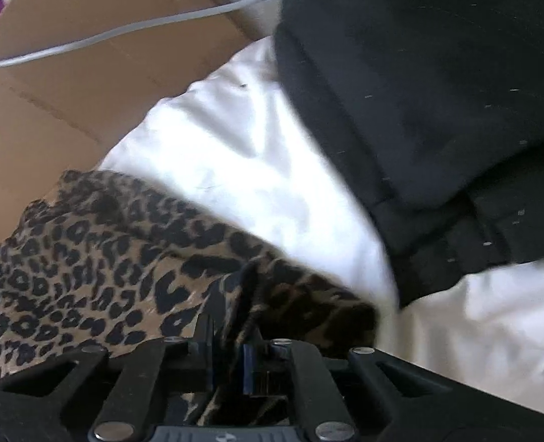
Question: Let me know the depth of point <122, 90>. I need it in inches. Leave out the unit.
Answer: 14.8

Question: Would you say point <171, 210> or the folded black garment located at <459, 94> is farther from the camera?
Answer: point <171, 210>

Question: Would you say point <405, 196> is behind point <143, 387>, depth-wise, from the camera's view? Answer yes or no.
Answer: yes

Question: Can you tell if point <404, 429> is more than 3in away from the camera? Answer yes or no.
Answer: no

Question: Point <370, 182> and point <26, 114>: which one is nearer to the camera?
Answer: point <370, 182>

